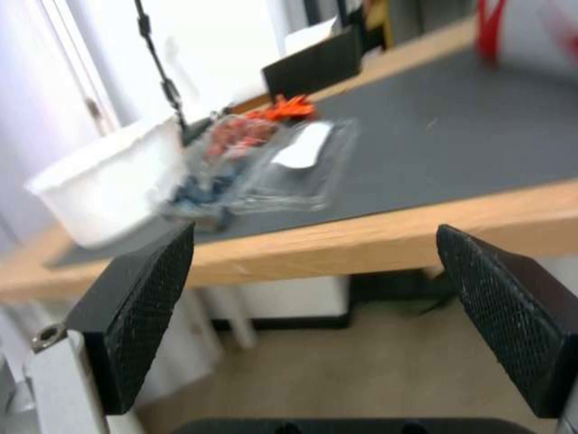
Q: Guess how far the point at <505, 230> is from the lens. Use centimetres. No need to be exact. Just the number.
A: 18
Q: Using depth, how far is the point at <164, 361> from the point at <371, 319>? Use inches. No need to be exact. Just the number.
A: 36
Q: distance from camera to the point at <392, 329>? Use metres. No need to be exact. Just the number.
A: 1.11
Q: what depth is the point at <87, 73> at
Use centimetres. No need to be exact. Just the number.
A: 93
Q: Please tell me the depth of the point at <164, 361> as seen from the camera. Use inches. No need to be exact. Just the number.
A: 51
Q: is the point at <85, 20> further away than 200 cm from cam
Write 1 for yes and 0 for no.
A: 0
